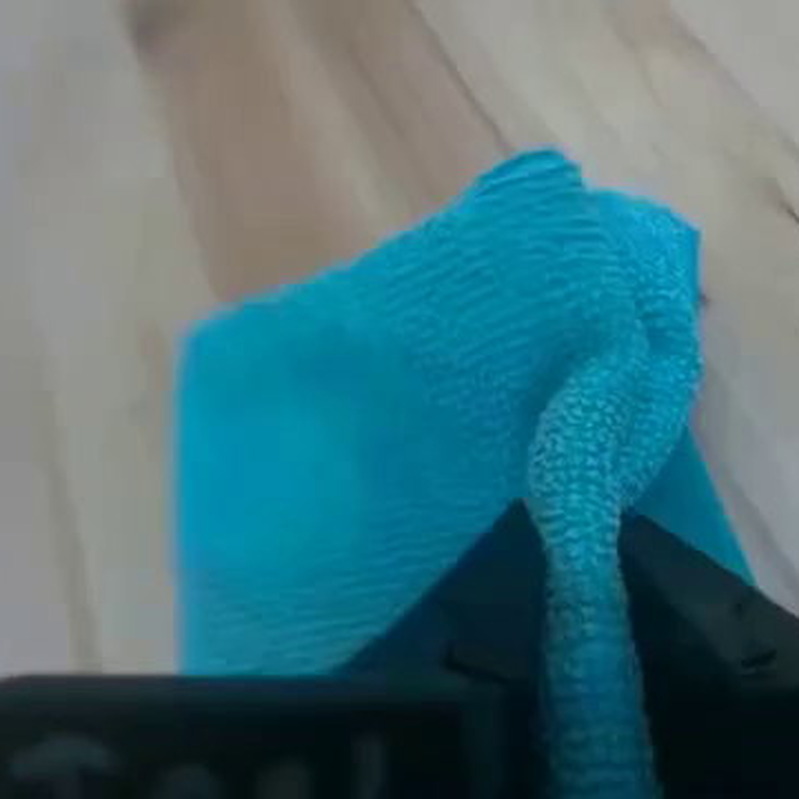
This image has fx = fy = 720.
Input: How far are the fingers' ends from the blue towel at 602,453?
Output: The blue towel at 602,453 is 1.5 centimetres away.
